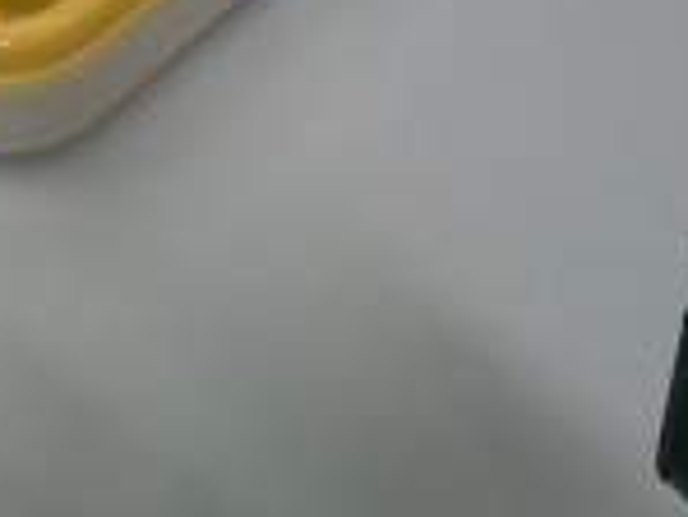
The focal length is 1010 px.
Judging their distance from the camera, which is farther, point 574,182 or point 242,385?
point 574,182

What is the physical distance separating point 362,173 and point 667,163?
63 millimetres

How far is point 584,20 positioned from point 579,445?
0.329 ft

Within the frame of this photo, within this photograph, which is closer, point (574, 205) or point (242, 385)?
point (242, 385)

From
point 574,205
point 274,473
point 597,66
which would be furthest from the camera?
point 597,66

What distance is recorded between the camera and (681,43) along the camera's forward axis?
0.770 feet

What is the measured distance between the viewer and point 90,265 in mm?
179

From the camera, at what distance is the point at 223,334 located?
17.7 centimetres

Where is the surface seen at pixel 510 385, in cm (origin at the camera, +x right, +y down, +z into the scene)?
(2.8, 2.2, 18.4)

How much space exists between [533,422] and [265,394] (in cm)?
4.7

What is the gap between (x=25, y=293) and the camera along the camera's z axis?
17.3cm

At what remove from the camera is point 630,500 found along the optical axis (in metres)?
0.178

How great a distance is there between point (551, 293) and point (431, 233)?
2.4 centimetres

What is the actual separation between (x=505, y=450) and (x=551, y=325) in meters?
0.027

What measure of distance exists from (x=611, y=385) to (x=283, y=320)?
5.9 cm

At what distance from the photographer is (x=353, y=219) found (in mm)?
195

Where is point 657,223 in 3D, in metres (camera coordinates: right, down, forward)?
(0.060, -0.007, 0.209)

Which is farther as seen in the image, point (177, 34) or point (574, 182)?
point (574, 182)

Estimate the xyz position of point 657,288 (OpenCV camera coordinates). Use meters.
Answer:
(0.058, 0.006, 0.201)

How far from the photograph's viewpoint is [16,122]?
165mm

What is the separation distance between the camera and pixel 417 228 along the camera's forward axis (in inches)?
7.74

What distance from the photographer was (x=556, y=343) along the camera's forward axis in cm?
19.0

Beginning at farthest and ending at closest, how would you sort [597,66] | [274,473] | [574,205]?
1. [597,66]
2. [574,205]
3. [274,473]
